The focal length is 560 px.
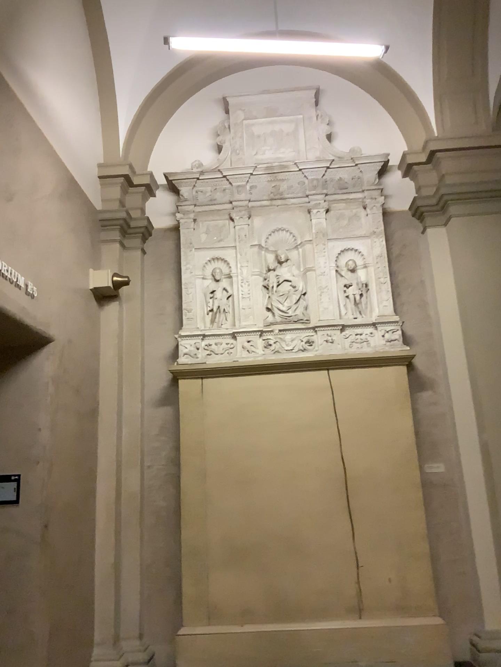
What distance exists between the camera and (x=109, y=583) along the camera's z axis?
187 inches

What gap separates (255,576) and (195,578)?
1.72ft

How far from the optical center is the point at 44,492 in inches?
157

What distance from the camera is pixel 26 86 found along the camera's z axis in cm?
391

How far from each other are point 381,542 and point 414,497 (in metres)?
0.48

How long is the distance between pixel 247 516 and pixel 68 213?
3.02 meters

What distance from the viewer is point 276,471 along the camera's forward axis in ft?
16.4

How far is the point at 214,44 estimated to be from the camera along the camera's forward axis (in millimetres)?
3838

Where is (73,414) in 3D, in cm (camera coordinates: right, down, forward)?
(-139, 69, 438)

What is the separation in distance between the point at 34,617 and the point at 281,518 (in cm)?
210

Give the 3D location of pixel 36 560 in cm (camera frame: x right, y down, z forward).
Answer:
(-146, 160, 381)

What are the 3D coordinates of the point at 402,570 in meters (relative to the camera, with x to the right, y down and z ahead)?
(1.29, 2.07, 4.70)

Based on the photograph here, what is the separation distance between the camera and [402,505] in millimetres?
4840

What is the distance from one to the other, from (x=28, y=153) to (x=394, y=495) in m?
3.99

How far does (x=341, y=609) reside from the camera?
464 centimetres

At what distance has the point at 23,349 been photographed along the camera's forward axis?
13.4ft

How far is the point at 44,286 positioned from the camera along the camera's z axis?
4090 millimetres
